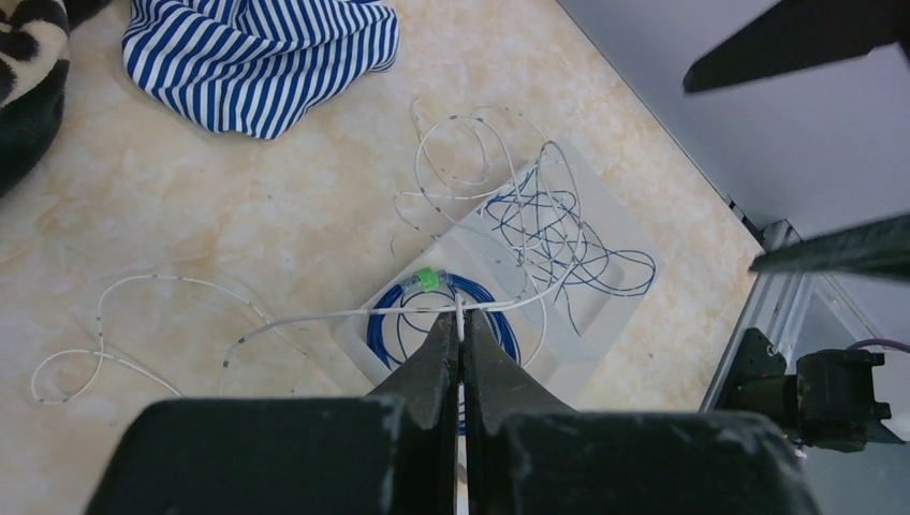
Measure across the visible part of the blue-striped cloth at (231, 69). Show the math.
Physical size ≈ 20.8 cm
Endpoints: (127, 69), (385, 69)
Size in pixels = 385 - 127 = 258 px
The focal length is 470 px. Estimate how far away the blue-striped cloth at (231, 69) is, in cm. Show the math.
Distance from the camera = focal length × physical size / size in pixels = 470 × 20.8 / 258 = 37.9 cm
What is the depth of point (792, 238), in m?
0.689
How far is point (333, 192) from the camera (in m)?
0.399
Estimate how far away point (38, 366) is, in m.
0.283
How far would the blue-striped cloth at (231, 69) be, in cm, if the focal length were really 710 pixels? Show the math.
Distance from the camera = focal length × physical size / size in pixels = 710 × 20.8 / 258 = 57.2 cm
